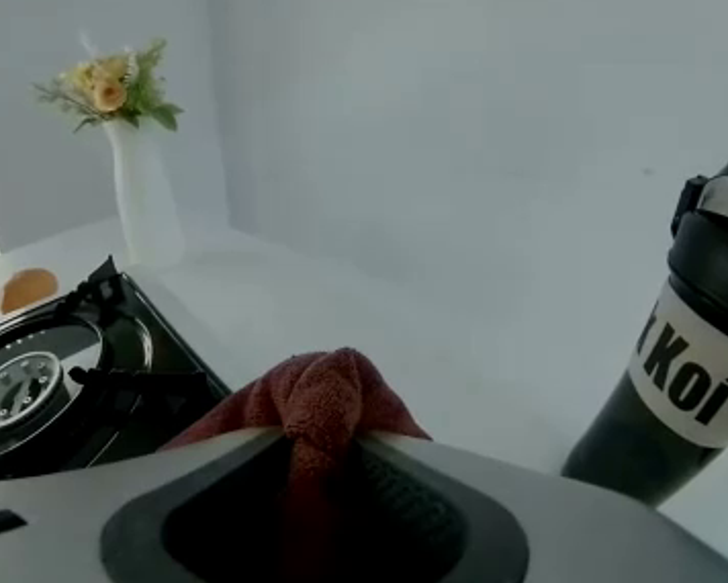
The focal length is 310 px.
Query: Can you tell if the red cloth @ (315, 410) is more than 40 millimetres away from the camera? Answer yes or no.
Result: yes
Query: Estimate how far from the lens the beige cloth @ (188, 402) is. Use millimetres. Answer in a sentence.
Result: I'd need a view that shows the beige cloth, and this one doesn't.
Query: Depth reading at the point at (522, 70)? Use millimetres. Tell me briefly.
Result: Close to 526 millimetres.
